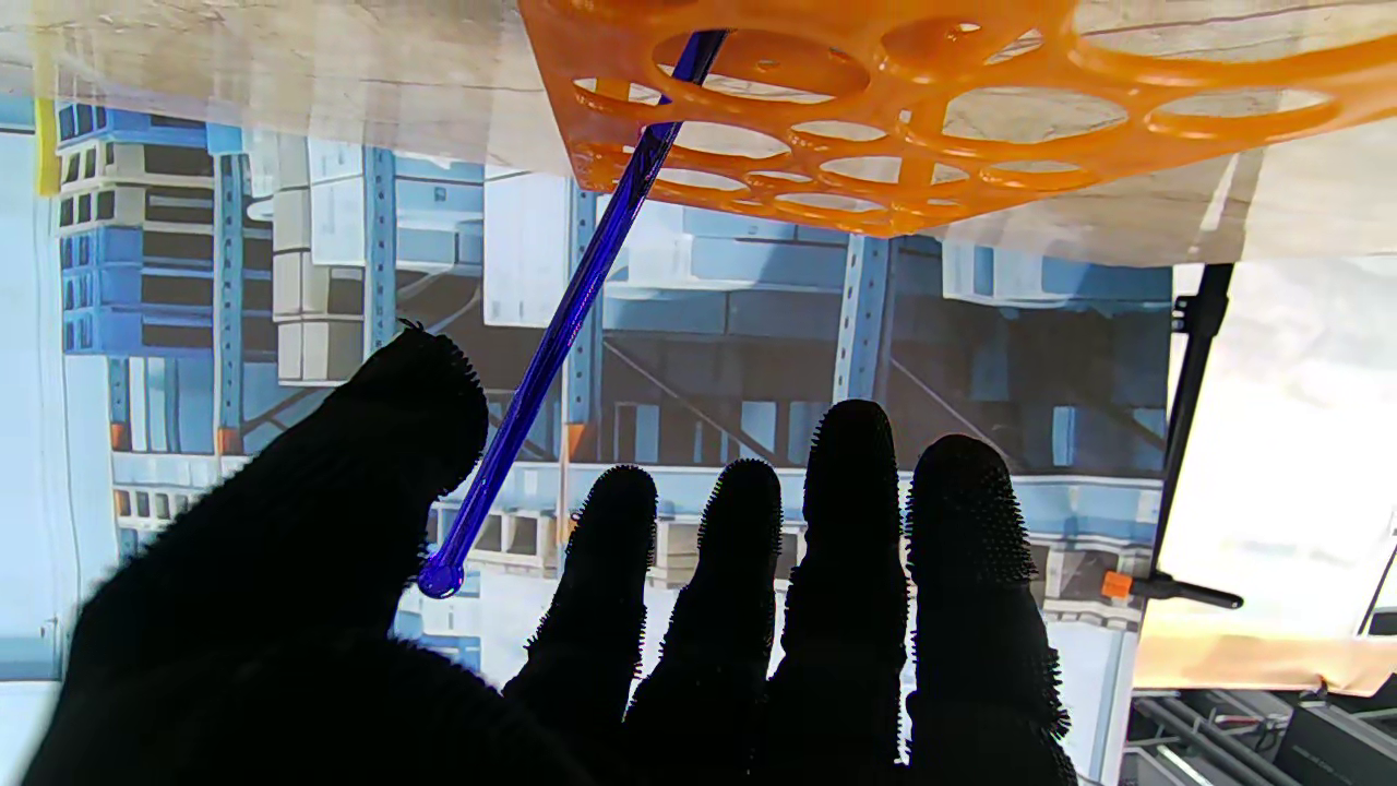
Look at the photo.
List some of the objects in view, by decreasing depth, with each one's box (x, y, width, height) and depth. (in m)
- black metal stand: [1131, 264, 112, 345]; 0.526 m
- blue pallet: [63, 306, 212, 55]; 0.408 m
- blue pallet: [61, 265, 210, 53]; 0.407 m
- blue pallet: [59, 226, 212, 50]; 0.405 m
- blue pallet: [57, 104, 150, 47]; 0.398 m

